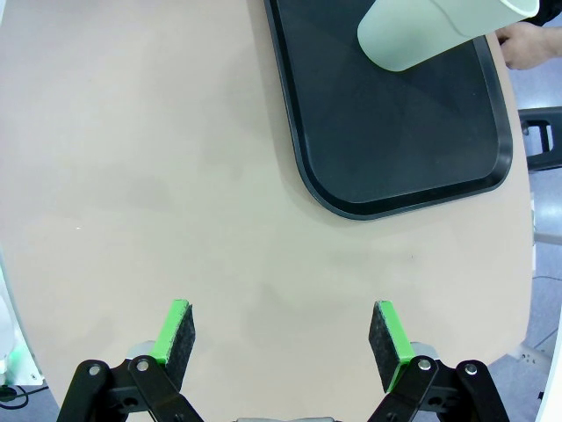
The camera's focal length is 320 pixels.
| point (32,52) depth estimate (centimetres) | 21 |
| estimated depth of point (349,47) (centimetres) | 26 |
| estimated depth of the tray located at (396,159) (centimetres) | 28 |
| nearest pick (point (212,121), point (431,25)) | point (431,25) |
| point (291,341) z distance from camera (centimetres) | 28 |
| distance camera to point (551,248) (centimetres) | 141 |
